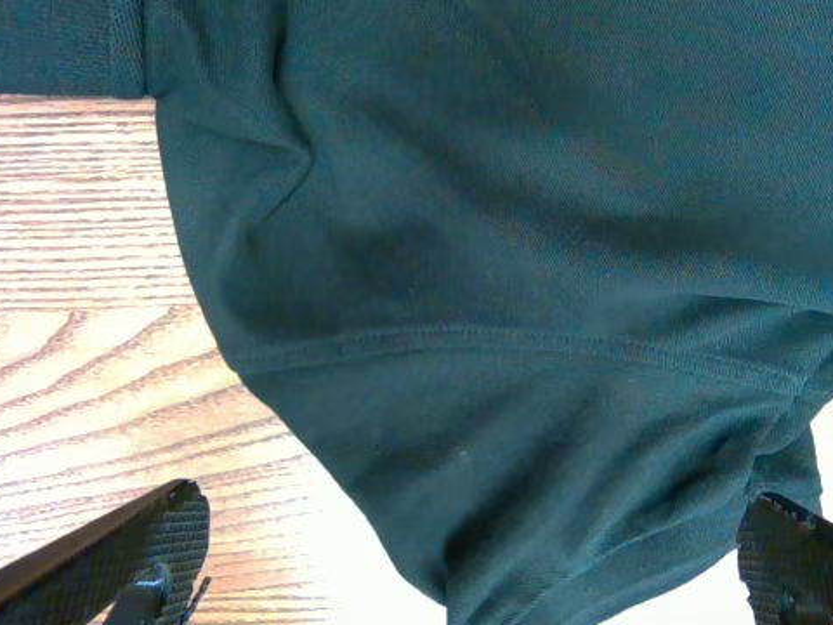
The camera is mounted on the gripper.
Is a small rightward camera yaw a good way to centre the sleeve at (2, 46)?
no

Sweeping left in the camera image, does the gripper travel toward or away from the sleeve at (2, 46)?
toward

